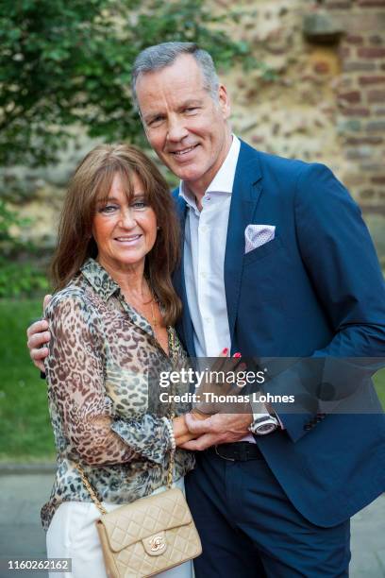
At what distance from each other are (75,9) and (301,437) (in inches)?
173

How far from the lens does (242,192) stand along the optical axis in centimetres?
264

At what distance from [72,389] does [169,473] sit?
443 millimetres

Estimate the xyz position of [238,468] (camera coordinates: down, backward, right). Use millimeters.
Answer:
(553, -2656, 141)

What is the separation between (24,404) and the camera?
21.0 ft

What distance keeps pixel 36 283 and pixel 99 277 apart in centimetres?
452

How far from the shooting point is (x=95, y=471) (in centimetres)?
249

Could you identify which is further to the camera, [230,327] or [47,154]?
[47,154]

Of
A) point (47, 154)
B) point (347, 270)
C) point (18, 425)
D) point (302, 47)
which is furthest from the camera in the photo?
point (302, 47)

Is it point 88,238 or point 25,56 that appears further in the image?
point 25,56

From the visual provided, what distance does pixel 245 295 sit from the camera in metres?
2.58

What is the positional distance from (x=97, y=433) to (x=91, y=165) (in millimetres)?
789

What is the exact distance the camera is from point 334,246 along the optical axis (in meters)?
2.46

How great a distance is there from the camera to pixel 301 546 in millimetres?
2600

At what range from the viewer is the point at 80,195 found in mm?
2574

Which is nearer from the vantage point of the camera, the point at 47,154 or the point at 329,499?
the point at 329,499

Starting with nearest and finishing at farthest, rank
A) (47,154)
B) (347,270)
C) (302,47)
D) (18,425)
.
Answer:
(347,270), (18,425), (47,154), (302,47)

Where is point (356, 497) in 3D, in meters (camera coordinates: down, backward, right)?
(0.62, -2.59, 0.49)

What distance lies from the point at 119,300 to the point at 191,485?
0.67m

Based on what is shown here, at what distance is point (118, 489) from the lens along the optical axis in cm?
249

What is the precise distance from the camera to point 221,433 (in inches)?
100

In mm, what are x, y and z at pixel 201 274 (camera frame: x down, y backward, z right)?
(-46, -2707, 28)

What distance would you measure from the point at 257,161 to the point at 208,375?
0.69m
